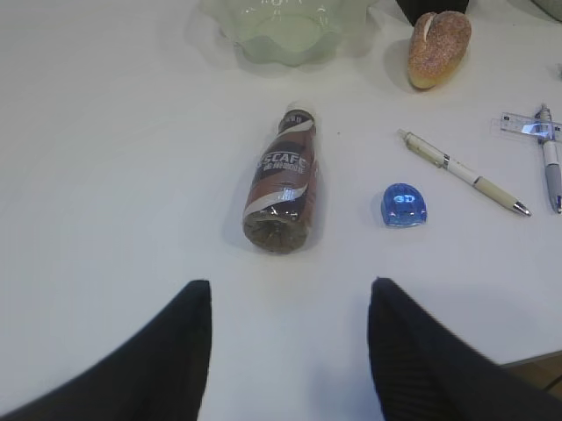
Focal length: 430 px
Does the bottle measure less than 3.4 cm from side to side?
no
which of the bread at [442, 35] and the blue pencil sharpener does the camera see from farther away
As for the bread at [442, 35] and the blue pencil sharpener, the farther away is the bread.
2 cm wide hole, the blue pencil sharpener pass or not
no
